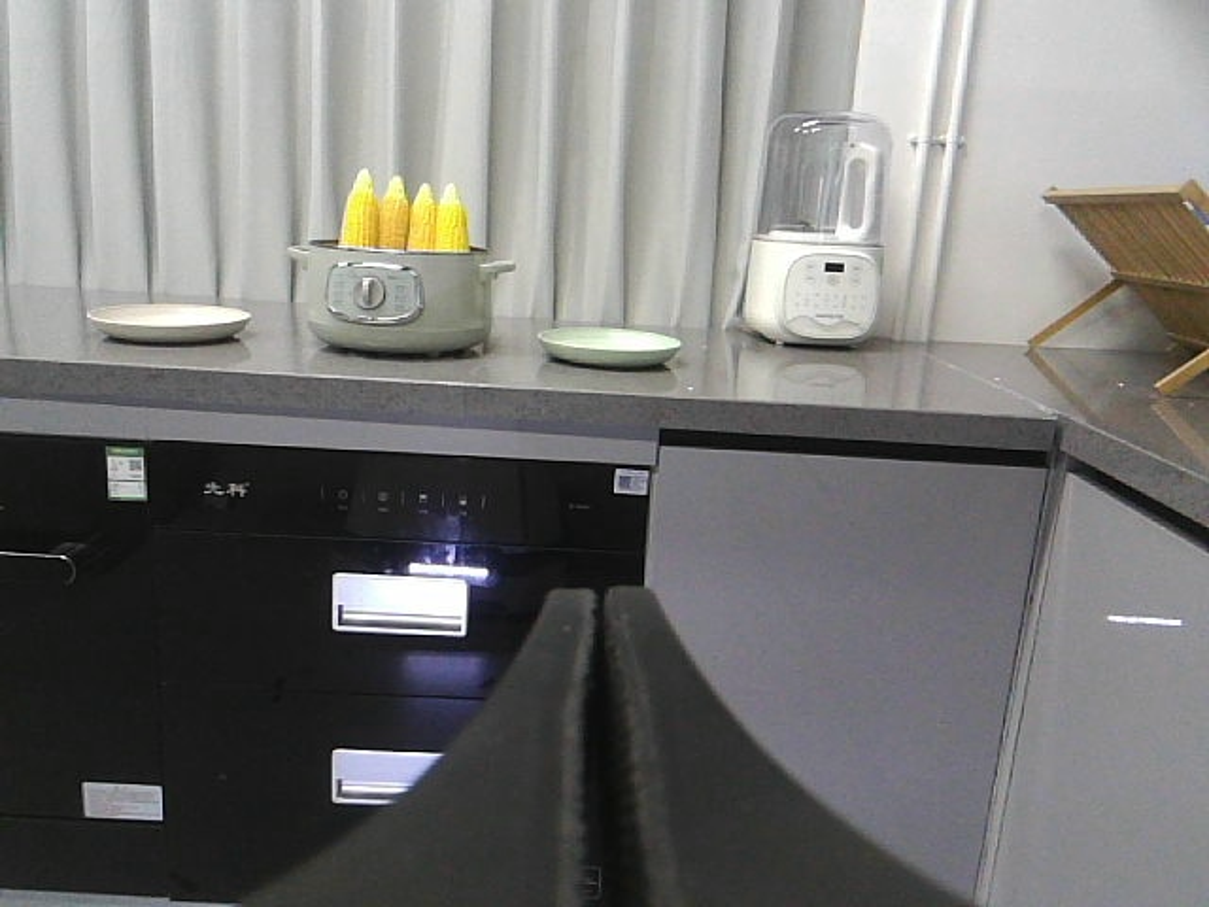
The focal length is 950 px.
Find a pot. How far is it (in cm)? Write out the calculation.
Location: (374, 301)
Opposite edges: (302, 293), (489, 303)
Apparent span = √((489 - 302)² + (303 - 293)²) = 187 px
Real span ≈ 23.6 cm
Depth = focal length · real span / apparent span = 950 · 23.6 / 187 = 119.9 cm
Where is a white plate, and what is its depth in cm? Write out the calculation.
Location: (614, 348)
Opposite edges: (540, 341), (676, 352)
Apparent span = √((676 - 540)² + (352 - 341)²) = 136 px
Real span ≈ 17.8 cm
Depth = focal length · real span / apparent span = 950 · 17.8 / 136 = 124.3 cm
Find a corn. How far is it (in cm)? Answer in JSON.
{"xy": [359, 231], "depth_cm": 127.6}
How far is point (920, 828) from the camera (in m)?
1.238
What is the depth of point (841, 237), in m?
1.498
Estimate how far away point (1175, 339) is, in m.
1.627
